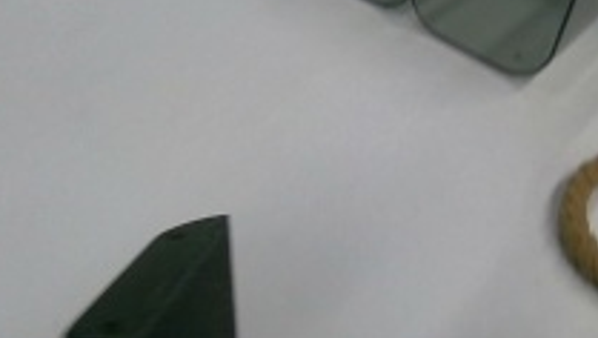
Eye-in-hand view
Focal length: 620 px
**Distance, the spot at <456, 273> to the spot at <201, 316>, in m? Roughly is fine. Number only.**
0.10

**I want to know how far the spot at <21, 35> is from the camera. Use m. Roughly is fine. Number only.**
0.23

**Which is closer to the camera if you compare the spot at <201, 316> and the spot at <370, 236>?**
spot at <201, 316>

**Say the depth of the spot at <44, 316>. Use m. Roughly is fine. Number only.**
0.15

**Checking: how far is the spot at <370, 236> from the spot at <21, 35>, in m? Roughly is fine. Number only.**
0.14

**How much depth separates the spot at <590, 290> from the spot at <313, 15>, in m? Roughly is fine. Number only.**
0.09

